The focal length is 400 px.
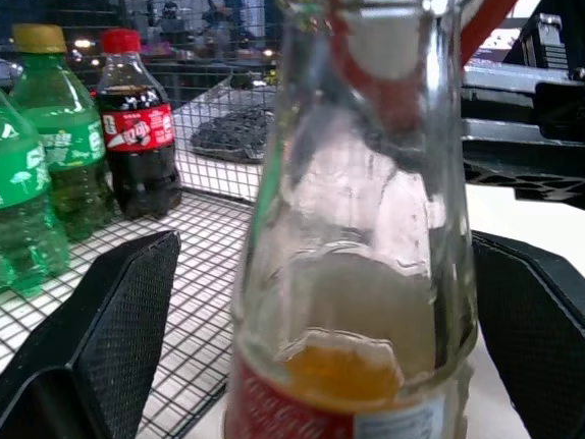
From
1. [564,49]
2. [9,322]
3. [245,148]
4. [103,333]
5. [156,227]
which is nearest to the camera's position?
[103,333]

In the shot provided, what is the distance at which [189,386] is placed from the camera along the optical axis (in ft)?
0.647

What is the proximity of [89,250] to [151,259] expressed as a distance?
27.7cm

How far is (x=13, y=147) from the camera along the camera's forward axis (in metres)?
0.227

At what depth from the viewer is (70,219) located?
31.7 centimetres

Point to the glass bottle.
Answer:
(355,277)

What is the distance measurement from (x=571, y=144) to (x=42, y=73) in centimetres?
31.8

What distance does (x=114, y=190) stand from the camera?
1.164ft

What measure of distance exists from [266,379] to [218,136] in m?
0.481

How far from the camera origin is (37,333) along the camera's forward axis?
0.196 feet

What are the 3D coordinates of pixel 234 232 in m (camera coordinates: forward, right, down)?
(0.350, -0.050, 0.012)

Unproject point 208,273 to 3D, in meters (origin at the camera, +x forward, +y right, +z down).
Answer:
(0.291, -0.061, 0.039)

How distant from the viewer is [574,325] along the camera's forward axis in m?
0.062

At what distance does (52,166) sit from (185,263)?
0.400ft

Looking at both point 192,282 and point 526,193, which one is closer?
point 526,193

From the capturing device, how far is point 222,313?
9.81 inches

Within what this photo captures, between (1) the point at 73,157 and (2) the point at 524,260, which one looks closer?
(2) the point at 524,260

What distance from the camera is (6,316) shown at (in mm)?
249
